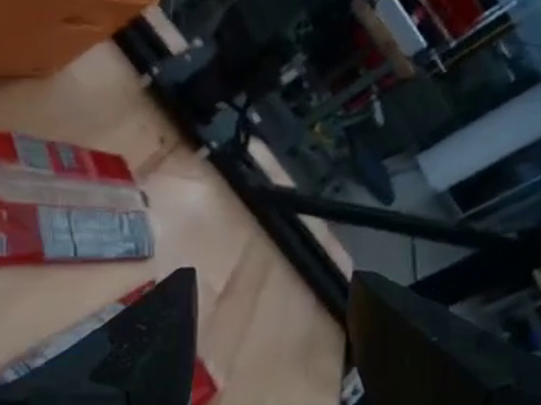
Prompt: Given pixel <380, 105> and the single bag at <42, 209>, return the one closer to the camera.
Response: the single bag at <42, 209>

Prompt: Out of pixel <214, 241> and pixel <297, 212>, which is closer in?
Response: pixel <214, 241>

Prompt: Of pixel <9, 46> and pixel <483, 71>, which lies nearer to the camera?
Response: pixel <9, 46>

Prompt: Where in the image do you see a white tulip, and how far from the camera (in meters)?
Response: can't see any white tulip

